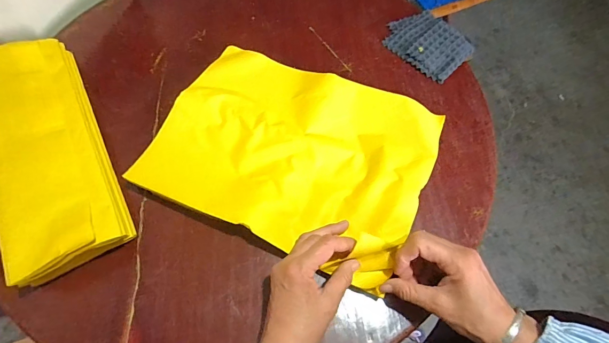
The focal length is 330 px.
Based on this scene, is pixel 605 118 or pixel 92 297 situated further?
pixel 605 118

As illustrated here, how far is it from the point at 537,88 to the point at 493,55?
21.1 cm

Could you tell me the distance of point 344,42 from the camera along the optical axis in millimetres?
577

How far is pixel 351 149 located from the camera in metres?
0.446

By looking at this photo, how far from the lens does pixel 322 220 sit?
0.403 m

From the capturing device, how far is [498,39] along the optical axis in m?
1.348

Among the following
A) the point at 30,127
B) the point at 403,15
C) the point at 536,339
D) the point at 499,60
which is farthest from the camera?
the point at 499,60

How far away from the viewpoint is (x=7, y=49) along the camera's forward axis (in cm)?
47.2

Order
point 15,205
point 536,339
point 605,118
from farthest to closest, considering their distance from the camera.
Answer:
point 605,118 → point 15,205 → point 536,339

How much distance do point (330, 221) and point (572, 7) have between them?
5.531 feet

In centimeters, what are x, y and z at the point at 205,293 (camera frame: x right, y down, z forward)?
(-11.4, 14.1, 38.2)

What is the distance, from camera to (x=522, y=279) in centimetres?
89.3

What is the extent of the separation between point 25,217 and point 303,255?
12.40 inches

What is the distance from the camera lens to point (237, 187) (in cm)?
41.2

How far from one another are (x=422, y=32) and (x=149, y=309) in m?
0.579

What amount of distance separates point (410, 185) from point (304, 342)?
0.721ft

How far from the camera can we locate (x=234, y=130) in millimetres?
449

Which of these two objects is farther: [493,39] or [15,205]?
[493,39]

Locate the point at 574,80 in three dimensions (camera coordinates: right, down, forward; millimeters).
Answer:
(1029, -348, 1258)

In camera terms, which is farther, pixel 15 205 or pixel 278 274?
pixel 15 205

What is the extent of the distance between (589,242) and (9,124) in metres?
1.345

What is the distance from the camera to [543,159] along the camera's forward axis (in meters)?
1.083

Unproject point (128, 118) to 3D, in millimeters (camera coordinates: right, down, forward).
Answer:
(-269, -80, 503)
